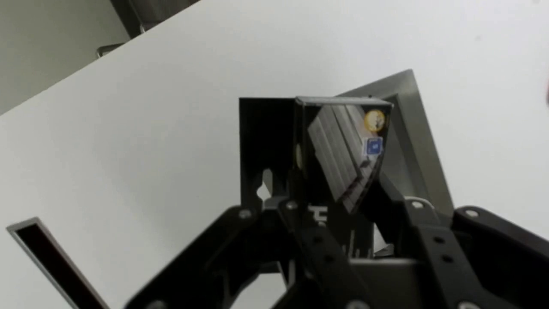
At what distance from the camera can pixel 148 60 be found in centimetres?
29.8

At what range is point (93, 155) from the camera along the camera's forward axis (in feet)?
1.19

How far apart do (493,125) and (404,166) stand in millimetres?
79

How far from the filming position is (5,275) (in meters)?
0.48

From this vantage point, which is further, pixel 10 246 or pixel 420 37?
pixel 10 246

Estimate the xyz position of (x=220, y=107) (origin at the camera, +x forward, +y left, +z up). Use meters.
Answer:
(0.304, 0.055, 0.046)

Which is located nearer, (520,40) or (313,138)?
(313,138)

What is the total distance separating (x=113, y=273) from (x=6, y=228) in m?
0.15

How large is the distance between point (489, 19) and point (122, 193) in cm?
40.0

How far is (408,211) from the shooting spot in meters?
0.12

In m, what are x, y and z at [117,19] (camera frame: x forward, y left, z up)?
(1.094, 0.554, 0.470)

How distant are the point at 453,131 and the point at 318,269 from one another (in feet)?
0.79

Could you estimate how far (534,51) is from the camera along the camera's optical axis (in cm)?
23.2

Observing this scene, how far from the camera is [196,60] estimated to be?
11.36 inches

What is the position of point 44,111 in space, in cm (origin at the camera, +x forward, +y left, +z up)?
(34.9, 25.8, 4.8)

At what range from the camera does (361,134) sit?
0.458 feet

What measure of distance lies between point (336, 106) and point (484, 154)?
0.21 m

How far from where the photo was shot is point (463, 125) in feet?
0.88

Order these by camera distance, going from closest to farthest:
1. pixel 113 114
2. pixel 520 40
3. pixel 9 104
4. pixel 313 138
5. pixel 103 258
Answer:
pixel 313 138
pixel 520 40
pixel 113 114
pixel 103 258
pixel 9 104

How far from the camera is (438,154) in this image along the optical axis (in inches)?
11.21

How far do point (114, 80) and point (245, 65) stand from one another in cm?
13.8

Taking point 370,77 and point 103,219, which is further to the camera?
point 103,219

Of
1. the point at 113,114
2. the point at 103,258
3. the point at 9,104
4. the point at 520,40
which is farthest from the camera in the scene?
the point at 9,104
